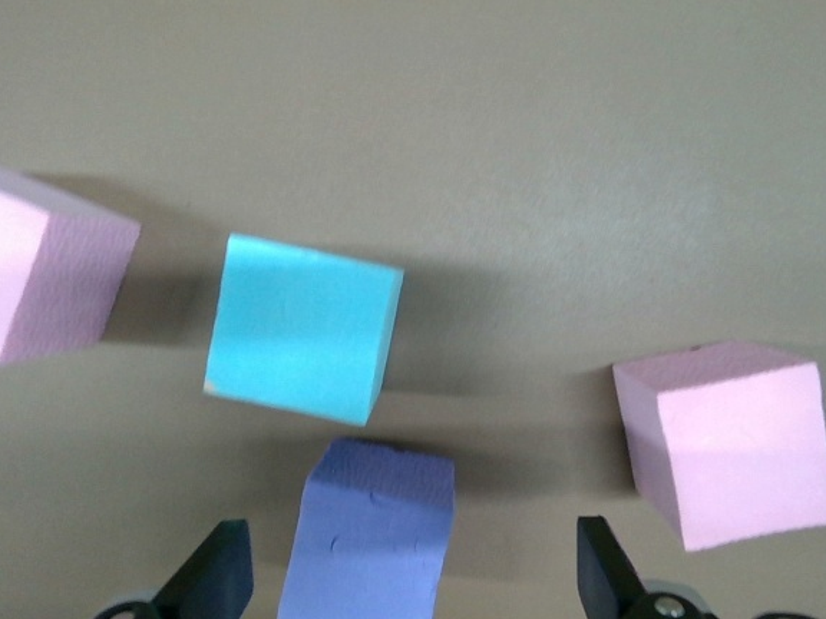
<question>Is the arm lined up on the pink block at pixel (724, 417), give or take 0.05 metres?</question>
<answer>No</answer>
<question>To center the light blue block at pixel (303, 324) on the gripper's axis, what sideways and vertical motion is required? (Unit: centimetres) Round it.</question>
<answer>Left by 4 centimetres, then up by 5 centimetres</answer>
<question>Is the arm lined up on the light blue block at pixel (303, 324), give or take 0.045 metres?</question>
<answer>No</answer>
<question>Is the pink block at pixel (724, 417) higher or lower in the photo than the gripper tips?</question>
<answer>Higher</answer>
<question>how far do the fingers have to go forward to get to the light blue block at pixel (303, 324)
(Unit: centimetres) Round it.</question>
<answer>4 centimetres</answer>
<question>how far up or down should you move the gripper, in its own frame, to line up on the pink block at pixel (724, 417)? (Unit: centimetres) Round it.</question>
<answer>Up by 2 centimetres</answer>
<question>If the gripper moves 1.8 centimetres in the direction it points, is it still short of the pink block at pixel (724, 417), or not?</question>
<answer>Yes</answer>
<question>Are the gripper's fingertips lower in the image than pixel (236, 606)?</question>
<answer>No</answer>
